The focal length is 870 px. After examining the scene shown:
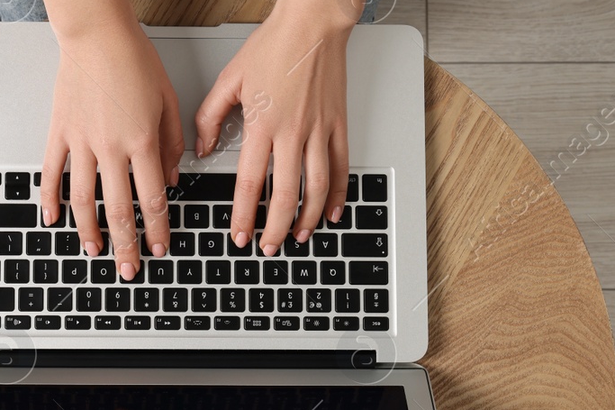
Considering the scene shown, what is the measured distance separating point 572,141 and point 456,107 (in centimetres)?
55

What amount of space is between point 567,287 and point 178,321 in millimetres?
332

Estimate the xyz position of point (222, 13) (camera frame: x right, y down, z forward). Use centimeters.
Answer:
(-8, -17, 77)

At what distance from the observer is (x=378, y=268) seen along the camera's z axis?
0.72 metres

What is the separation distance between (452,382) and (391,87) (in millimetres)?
250

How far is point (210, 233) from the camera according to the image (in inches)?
27.8

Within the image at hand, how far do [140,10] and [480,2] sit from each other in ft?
2.16

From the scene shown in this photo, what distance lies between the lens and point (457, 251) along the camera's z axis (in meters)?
0.77

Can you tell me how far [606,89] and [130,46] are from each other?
2.74ft

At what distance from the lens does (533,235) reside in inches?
30.4

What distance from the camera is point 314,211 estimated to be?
699mm

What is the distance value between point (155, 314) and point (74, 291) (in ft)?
0.22

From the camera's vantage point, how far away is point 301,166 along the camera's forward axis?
0.70 m

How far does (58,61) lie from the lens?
69cm

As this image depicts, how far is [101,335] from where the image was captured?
2.23 feet

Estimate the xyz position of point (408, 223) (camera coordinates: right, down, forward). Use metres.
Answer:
(0.08, 0.01, 0.72)

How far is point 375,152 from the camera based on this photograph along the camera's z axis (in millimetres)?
727

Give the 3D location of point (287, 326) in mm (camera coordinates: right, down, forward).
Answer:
(-18, 98, 709)
